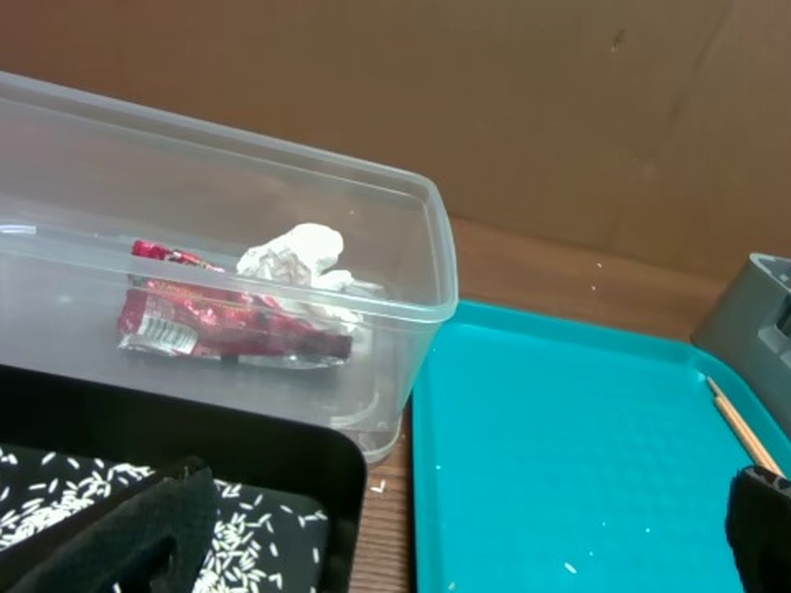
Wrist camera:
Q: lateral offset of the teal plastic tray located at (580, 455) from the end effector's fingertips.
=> right 70 mm
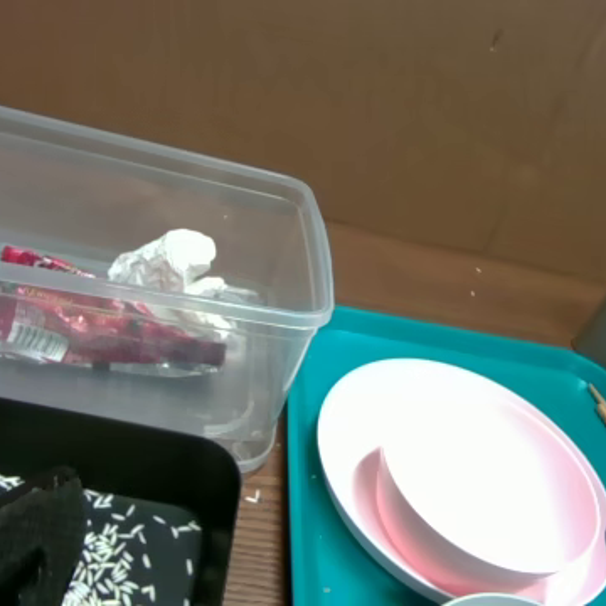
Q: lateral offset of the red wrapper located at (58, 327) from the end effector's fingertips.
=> left 126 mm
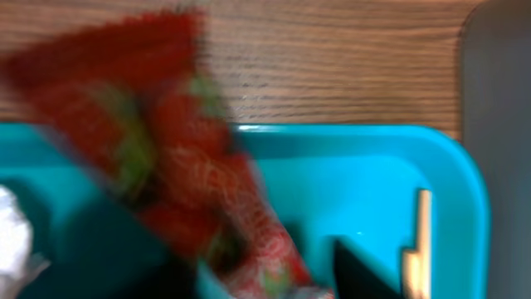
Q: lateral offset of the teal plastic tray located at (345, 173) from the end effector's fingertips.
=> right 37 mm
